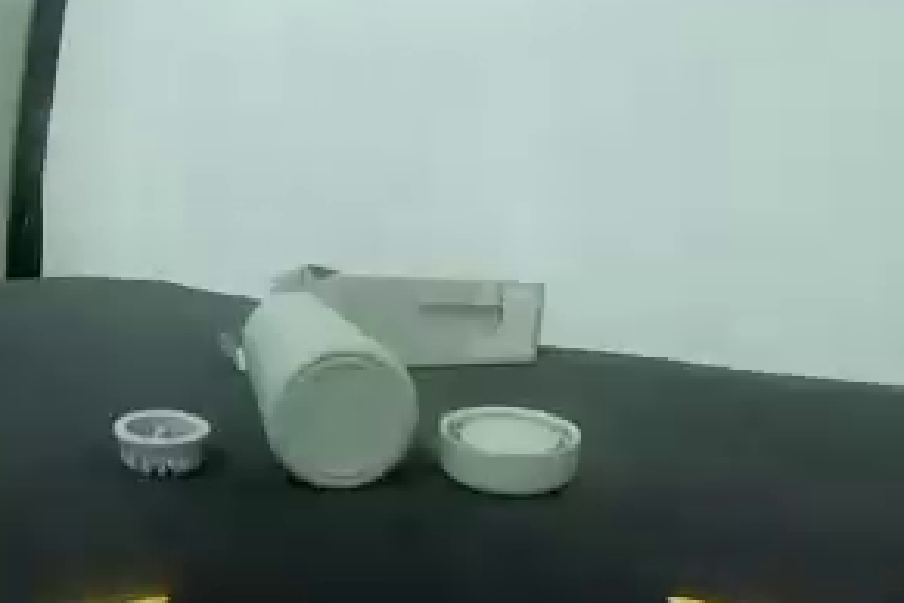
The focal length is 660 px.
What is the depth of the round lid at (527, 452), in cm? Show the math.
Actual size ≈ 6.0 cm
Opposite edges: (436, 452), (579, 452)
Size in the image = 579 - 436 = 143 px
Distance = focal length · actual size / size in the image = 660 · 6.0 / 143 = 27.7 cm
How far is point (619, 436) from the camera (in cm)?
34.2
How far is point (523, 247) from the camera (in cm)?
64.6
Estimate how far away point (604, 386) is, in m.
0.46
